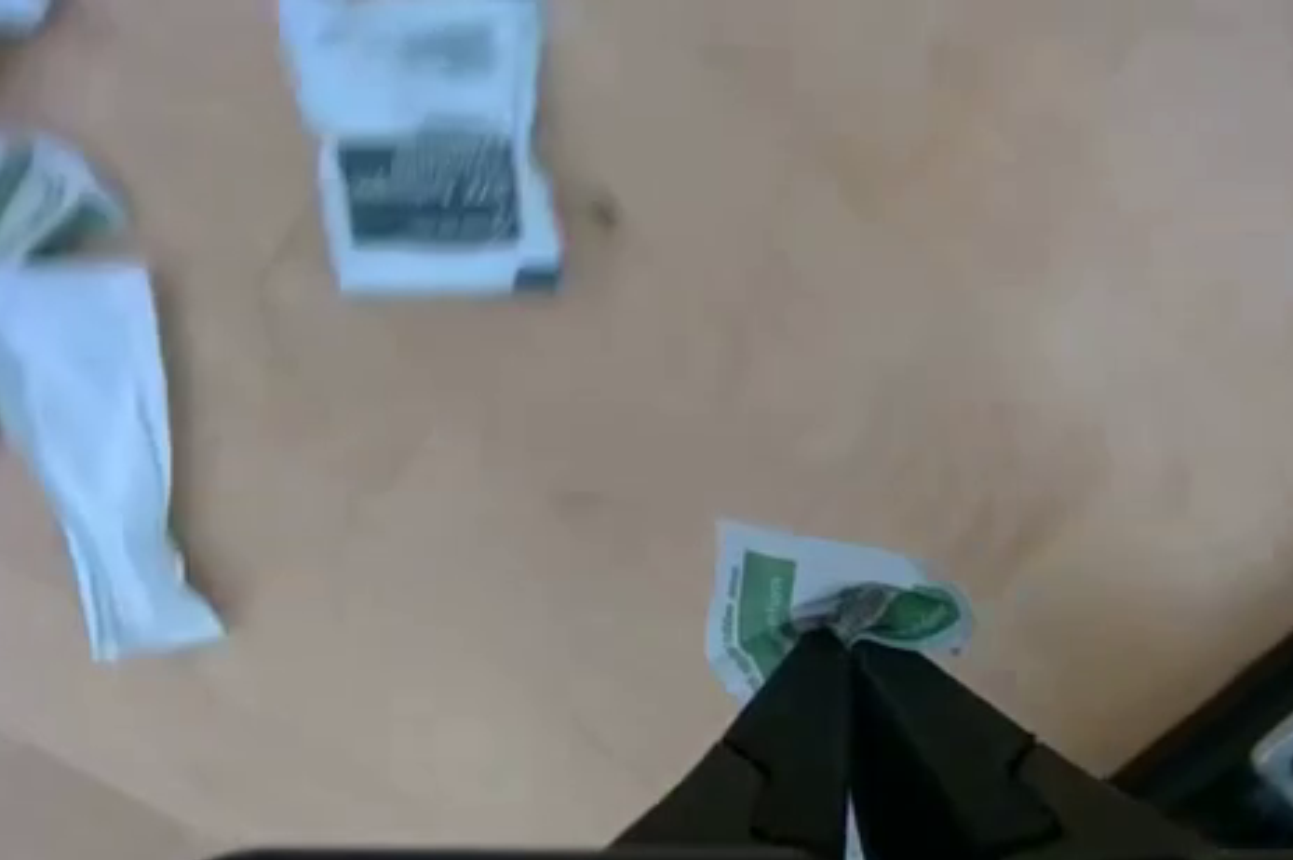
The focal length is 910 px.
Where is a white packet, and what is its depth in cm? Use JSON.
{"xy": [62, 319], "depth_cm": 18.4}
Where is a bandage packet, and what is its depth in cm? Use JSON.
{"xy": [18, 199], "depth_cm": 17.5}
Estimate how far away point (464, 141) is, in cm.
17.3
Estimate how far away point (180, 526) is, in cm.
20.6
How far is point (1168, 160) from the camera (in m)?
0.182
